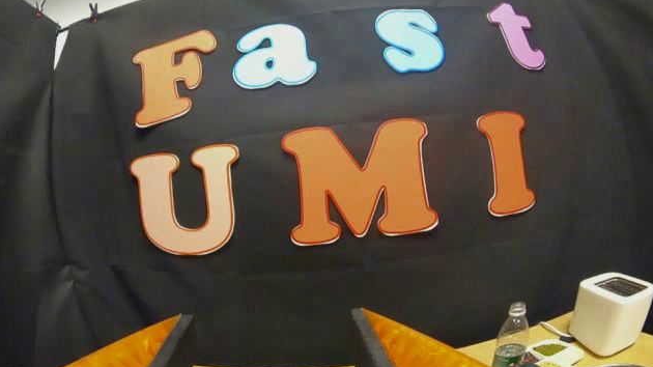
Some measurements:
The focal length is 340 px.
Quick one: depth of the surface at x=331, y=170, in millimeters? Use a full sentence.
The camera sees the surface at x=331, y=170 at a depth of 755 mm.

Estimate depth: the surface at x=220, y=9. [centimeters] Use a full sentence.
The camera is separated from the surface at x=220, y=9 by 85.4 cm.

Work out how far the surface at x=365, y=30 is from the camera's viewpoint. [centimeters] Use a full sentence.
The surface at x=365, y=30 appears at a camera distance of 81.8 cm.

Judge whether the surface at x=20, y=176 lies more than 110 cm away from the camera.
No

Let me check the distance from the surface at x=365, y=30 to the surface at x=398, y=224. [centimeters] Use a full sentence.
The vector from the surface at x=365, y=30 to the surface at x=398, y=224 has a length of 58.2 cm.

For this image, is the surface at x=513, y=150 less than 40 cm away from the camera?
No

